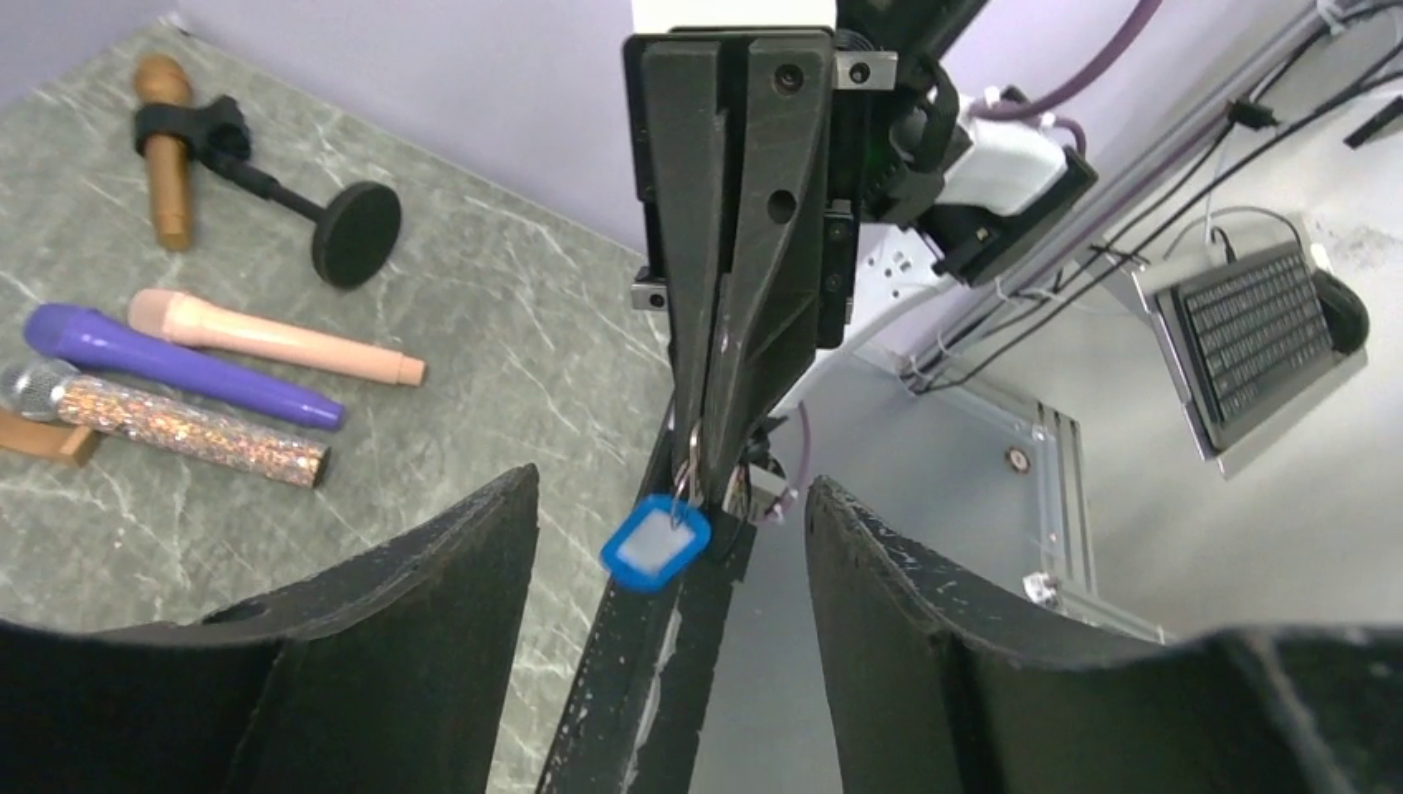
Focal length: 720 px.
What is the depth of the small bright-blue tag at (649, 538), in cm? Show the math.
True size ≈ 2.2 cm
Endpoints: (627, 516), (682, 571)
Size in pixels = √((682 - 627)² + (571 - 516)²) = 78 px
Depth = focal length · true size / size in pixels = 720 · 2.2 / 78 = 20.3 cm
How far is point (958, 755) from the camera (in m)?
0.06
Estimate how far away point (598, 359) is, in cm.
79.0
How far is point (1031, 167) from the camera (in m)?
0.46
